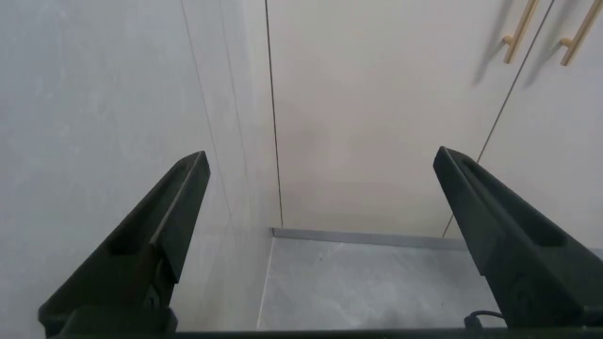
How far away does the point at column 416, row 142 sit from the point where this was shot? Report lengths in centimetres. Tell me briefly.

58.0 cm from the camera.

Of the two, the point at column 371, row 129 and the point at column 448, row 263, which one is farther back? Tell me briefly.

Farther: the point at column 448, row 263

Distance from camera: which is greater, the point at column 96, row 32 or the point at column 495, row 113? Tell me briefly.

The point at column 495, row 113 is further away.

